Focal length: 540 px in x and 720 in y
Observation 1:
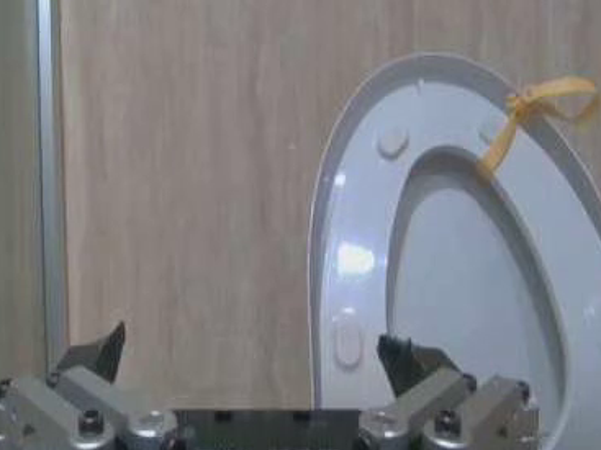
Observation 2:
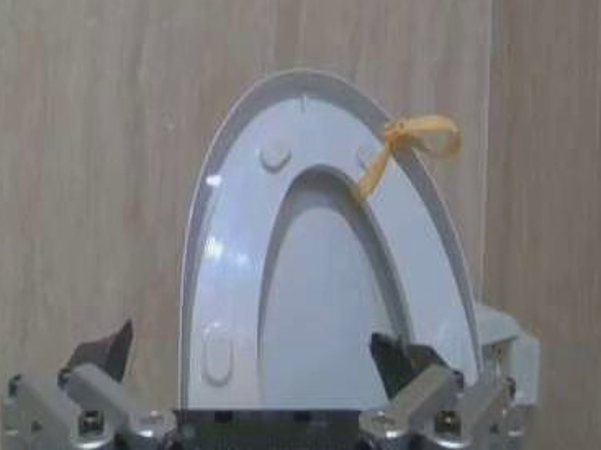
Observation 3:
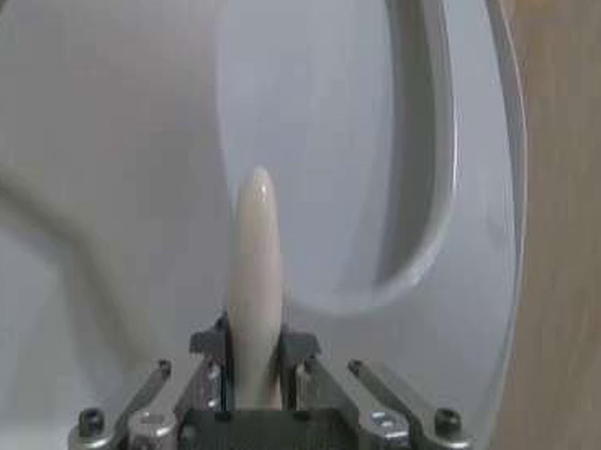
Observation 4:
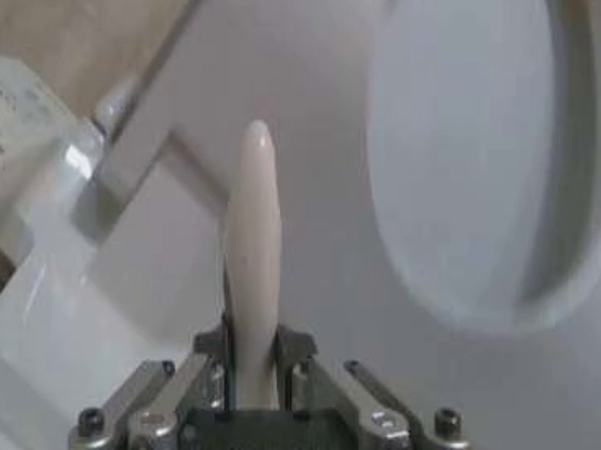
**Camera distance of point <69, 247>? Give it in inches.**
It's roughly 12.3 inches from the lens.

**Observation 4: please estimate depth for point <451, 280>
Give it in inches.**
That's 16.5 inches.

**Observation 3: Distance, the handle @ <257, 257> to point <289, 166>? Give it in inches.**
About 8.1 inches apart.

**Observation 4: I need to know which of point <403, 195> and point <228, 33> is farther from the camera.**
Looks like point <403, 195>.

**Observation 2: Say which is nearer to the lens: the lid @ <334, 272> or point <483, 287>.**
The nearer one is the lid @ <334, 272>.

